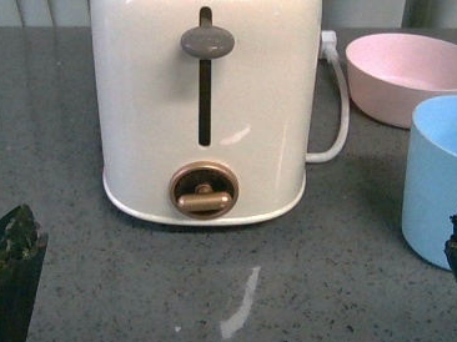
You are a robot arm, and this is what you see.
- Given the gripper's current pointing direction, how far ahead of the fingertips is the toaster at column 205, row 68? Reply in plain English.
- About 5.3 inches along the axis.
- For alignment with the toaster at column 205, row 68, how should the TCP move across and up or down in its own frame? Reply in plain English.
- It's 0.1 inches to the left and 1.3 inches down.
